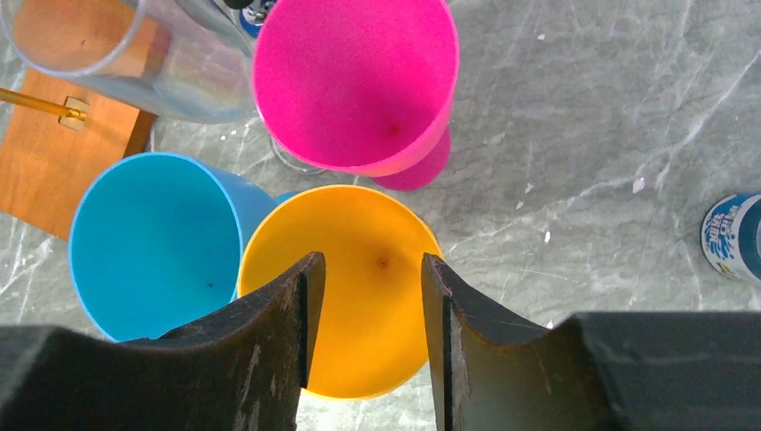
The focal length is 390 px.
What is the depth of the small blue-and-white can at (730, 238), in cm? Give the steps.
Actual size ≈ 5.4 cm
Opposite edges: (730, 196), (730, 276)
Size in pixels = 276 − 196 = 80 px
Depth = focal length × actual size / size in pixels = 390 × 5.4 / 80 = 26.3 cm
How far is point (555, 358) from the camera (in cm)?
3.9
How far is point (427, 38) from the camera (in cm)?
18.1
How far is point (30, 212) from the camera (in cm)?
34.1
